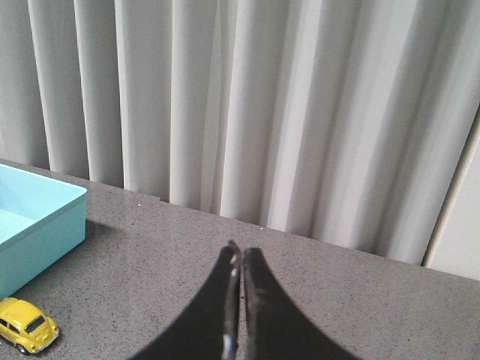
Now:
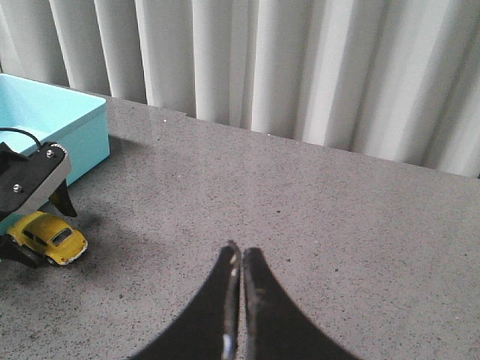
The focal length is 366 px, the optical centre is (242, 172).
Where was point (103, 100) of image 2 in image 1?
[85, 190]
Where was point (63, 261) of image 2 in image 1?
[34, 349]
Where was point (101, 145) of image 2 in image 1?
[78, 230]
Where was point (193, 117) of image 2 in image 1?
[167, 201]
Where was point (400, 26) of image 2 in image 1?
[345, 135]
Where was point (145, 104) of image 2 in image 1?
[121, 188]
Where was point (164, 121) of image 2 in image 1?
[139, 205]
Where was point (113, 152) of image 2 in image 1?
[88, 236]
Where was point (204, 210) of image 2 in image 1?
[172, 296]
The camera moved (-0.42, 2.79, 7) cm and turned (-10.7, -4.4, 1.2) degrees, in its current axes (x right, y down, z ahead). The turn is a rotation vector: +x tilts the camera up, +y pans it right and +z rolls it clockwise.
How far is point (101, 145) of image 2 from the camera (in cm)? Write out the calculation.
Same point in image 1: (78, 230)
Lens distortion: small
Corrected for the turn = (78, 230) rotated by (10.7, 4.4, -1.2) degrees = (113, 163)
Disparity in y = 163 - 145 = 18 px
Pixels from centre = 163 - 172 = -9 px
Depth = (focal length × move down - pixels from centre × move ahead) / disparity = (366 × 2.79 - (-9) × 7) / 18 = (1021.14 - (-63)) / 18 = 1084.14 / 18 = 60.2 cm
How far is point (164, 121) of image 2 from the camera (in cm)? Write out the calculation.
Same point in image 1: (139, 205)
Lens distortion: small
Corrected for the turn = (139, 205) rotated by (10.7, 4.4, -1.2) degrees = (169, 138)
Disparity in y = 138 - 121 = 17 px
Pixels from centre = 138 - 172 = -34 px
Depth = (focal length × move down - pixels from centre × move ahead) / disparity = (366 × 2.79 - (-34) × 7) / 17 = (1021.14 - (-238)) / 17 = 1259.14 / 17 = 74.1 cm
